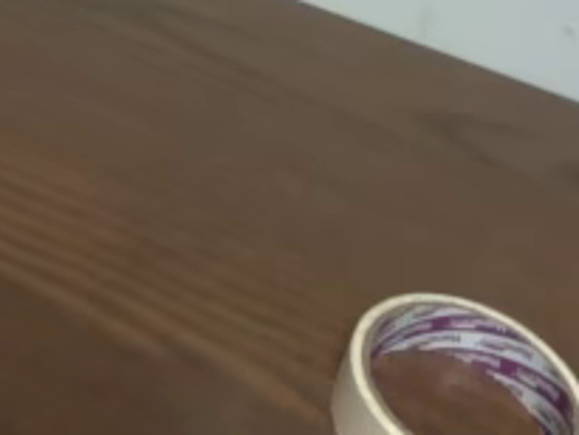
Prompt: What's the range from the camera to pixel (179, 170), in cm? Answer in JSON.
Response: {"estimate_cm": 43.5}

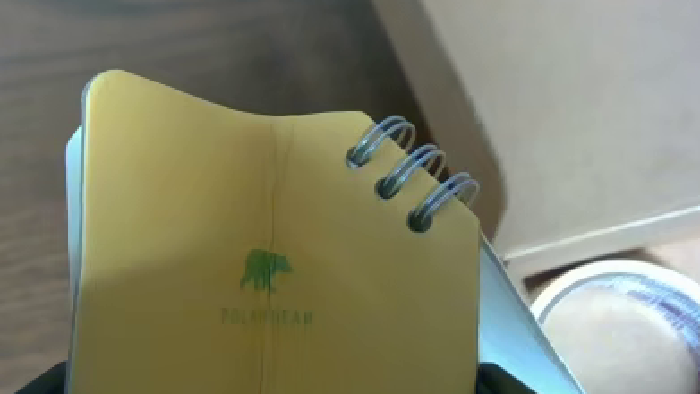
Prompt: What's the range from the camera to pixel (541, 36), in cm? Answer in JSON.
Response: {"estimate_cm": 20.3}

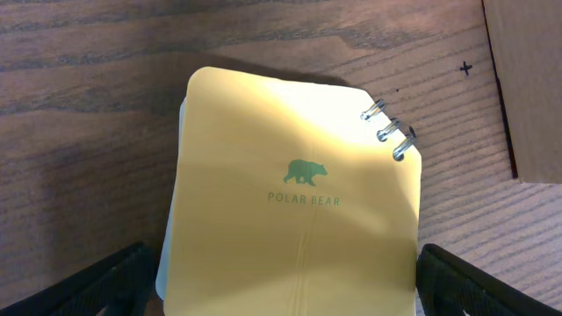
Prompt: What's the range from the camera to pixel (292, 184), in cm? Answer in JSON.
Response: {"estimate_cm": 9.1}

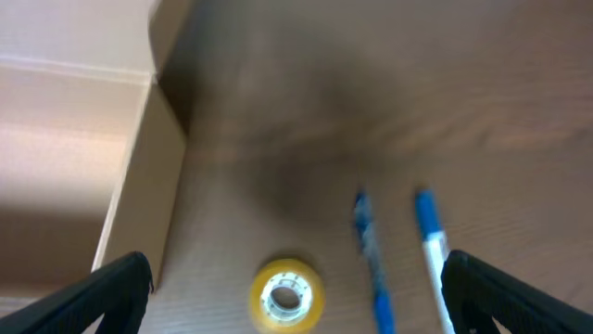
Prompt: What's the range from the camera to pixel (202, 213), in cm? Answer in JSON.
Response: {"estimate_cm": 26.0}

